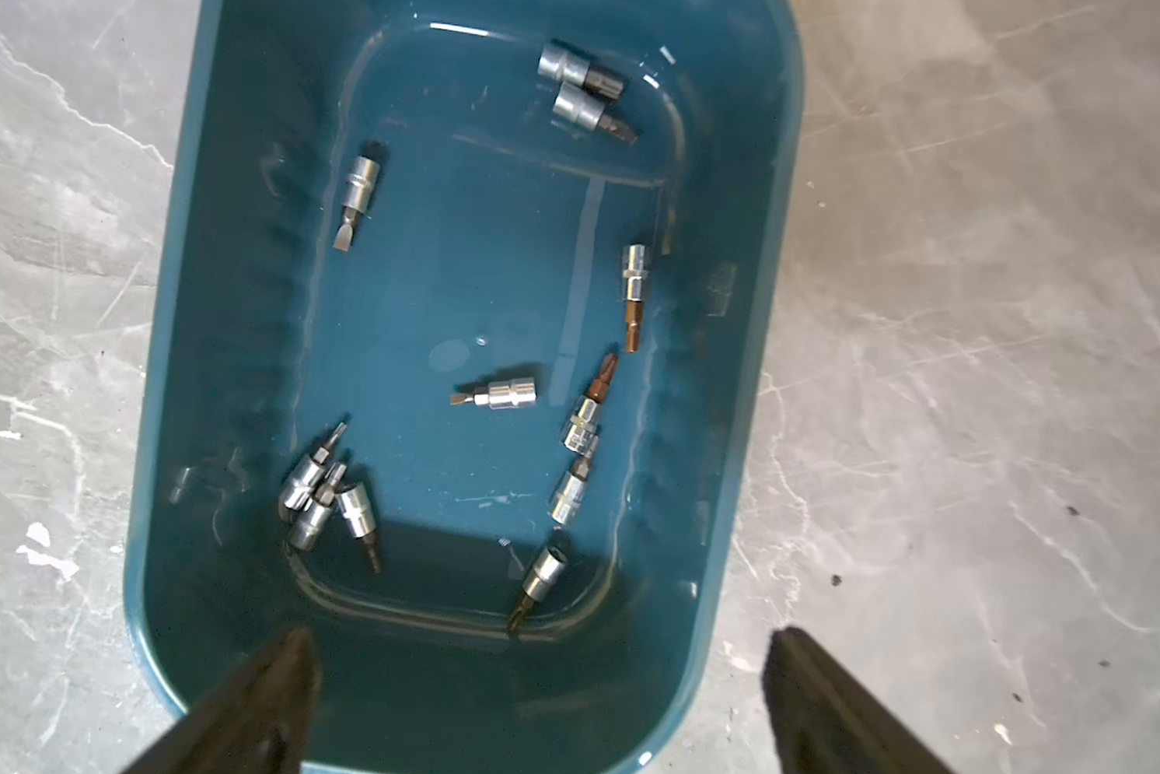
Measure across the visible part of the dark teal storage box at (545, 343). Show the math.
Real span ≈ 16.5 cm
Edges: (160, 284), (757, 376)
Apparent span = √((757 − 160)² + (376 − 284)²) = 604 px
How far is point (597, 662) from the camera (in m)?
0.190
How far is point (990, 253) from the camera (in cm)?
21.9
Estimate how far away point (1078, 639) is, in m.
0.228
